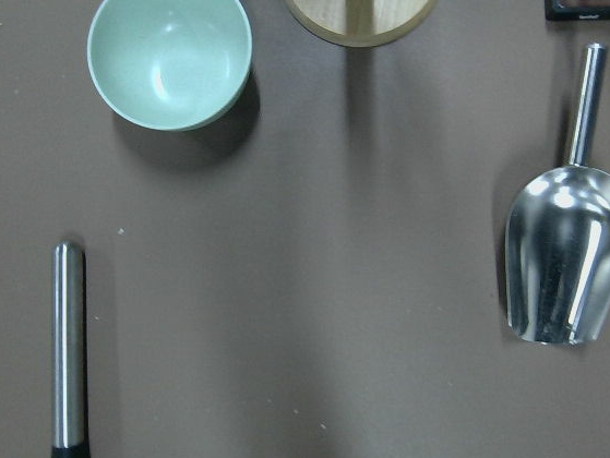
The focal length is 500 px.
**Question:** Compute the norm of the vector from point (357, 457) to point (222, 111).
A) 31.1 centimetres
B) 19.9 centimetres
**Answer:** A

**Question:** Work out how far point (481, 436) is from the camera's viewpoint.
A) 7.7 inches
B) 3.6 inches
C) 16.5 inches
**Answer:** C

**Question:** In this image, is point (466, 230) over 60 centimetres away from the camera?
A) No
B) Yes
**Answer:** A

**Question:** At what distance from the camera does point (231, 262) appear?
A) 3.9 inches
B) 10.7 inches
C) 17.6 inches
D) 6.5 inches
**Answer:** C

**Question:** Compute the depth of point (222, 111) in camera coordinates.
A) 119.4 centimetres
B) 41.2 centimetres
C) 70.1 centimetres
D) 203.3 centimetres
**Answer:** B

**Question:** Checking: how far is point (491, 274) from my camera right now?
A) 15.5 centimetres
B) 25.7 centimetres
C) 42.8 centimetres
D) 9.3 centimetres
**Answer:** C

